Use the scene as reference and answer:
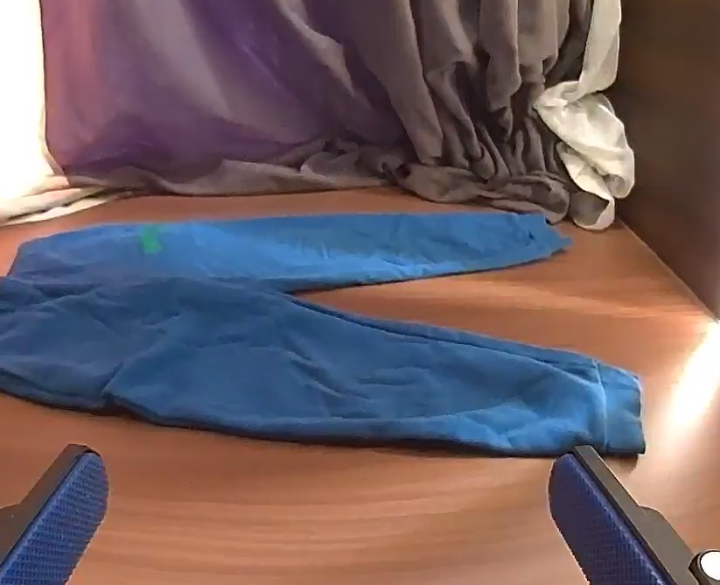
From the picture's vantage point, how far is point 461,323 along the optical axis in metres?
0.482

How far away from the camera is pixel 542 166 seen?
659 millimetres

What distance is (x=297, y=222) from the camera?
63.2 cm

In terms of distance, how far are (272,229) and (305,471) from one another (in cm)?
34.3

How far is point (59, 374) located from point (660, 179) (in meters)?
0.667

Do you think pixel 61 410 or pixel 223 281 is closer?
pixel 61 410

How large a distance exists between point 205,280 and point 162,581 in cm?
28.1

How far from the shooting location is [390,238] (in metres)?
0.603

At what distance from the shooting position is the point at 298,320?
18.09 inches

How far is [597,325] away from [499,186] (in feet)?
0.915

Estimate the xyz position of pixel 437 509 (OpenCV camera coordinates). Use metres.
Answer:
(0.050, 0.135, 0.317)

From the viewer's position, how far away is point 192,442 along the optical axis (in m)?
0.359

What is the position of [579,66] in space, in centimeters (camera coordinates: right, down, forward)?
(28.1, -28.2, 60.1)

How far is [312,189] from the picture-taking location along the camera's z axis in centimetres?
73.2

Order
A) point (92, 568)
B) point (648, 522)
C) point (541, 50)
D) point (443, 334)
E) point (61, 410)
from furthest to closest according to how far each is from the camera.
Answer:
point (541, 50), point (443, 334), point (61, 410), point (92, 568), point (648, 522)

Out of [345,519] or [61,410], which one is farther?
[61,410]

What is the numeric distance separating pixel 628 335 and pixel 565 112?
0.313 meters

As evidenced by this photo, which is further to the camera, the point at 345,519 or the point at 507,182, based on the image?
the point at 507,182

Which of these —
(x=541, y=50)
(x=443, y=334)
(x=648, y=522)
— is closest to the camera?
(x=648, y=522)

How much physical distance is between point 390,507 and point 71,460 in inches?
10.19

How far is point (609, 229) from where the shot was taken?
64.8 centimetres

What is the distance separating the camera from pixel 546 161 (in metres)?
0.659

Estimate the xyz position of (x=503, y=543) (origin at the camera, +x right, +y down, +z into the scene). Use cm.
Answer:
(8.8, 15.1, 29.3)
